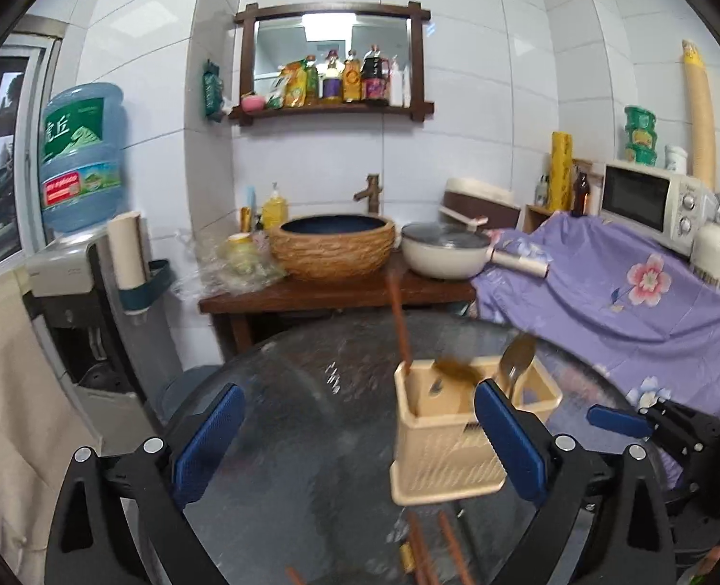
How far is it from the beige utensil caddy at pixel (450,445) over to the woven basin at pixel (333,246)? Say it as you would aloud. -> Sixty centimetres
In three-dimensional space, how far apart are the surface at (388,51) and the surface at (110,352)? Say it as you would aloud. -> One hundred thirty-seven centimetres
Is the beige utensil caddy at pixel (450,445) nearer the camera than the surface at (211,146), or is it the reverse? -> The beige utensil caddy at pixel (450,445)
